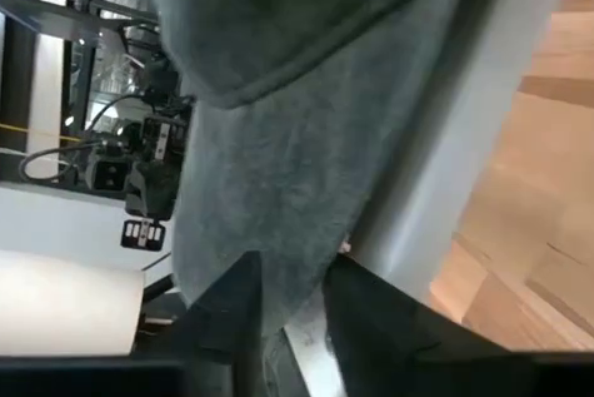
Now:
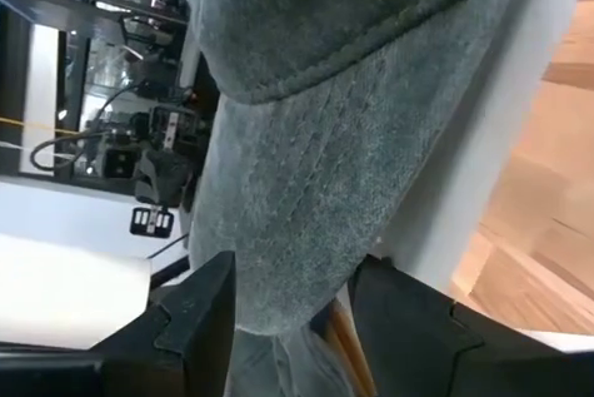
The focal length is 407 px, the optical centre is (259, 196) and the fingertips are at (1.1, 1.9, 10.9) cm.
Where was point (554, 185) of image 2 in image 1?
[547, 209]
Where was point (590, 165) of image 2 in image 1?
[587, 188]
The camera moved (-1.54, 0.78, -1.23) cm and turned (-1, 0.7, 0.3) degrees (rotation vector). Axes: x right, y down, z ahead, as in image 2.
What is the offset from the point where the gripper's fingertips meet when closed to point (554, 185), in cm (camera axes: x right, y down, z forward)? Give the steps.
Same point in image 1: (547, 209)
Lens distortion: small
With the camera's turn undone = (547, 209) rotated by (1, -0.7, -0.3) degrees = (540, 200)
Disparity in y = 200 - 185 = 15 px
Pixels from centre = 200 - 196 = 4 px
Depth = (focal length · move down - pixels from centre · move ahead) / disparity = (407 · 0.78 - 4 · (-1.23)) / 15 = (317.46 - (-4.92)) / 15 = 322.38 / 15 = 21.5 cm
Right of the camera ≈ 15.8 cm
Down from the camera ≈ -0.6 cm
Offset = (right, down, depth) - fingertips = (15.8, -0.6, 21.5) - (1.1, 1.9, 10.9) = (14.7, -2.5, 10.6) cm
Is that point where the fingertips would close? no
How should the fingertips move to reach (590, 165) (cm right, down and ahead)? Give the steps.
Same point in image 1: (587, 188)
Lens distortion: small
With the camera's turn undone = (587, 188) rotated by (1, -0.7, -0.3) degrees = (579, 179)
Disparity in y = 179 - 165 = 14 px
Pixels from centre = 179 - 196 = -17 px
Depth = (focal length · move down - pixels from centre · move ahead) / disparity = (407 · 0.78 - (-17) · (-1.23)) / 14 = (317.46 - 20.91) / 14 = 296.55 / 14 = 21.2 cm
Right of the camera ≈ 17.5 cm
Down from the camera ≈ -1.6 cm
Offset = (right, down, depth) - fingertips = (17.5, -1.6, 21.2) - (1.1, 1.9, 10.9) = (16.4, -3.5, 10.3) cm
Is that point where the fingertips would close? no
